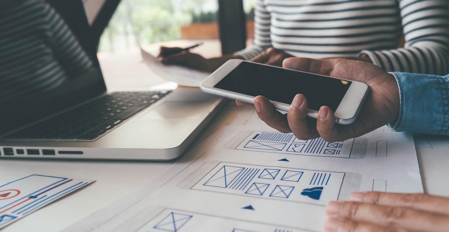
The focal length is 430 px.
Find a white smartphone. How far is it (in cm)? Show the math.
Location: (286, 88)
Endpoints: (209, 75), (363, 100)
Apparent size = sqrt((363 - 209)^2 + (100 - 75)^2) = 156 px
Physical size: about 13.0 cm
Depth = focal length * physical size / apparent size = 430 * 13.0 / 156 = 35.8 cm
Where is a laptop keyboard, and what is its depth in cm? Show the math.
Location: (89, 118)
Endpoints: (5, 138), (168, 92)
Apparent size = sqrt((168 - 5)^2 + (138 - 92)^2) = 169 px
Physical size: about 16.9 cm
Depth = focal length * physical size / apparent size = 430 * 16.9 / 169 = 43.0 cm
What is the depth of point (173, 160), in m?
0.349
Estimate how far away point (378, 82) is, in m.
0.373
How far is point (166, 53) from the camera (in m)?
0.492
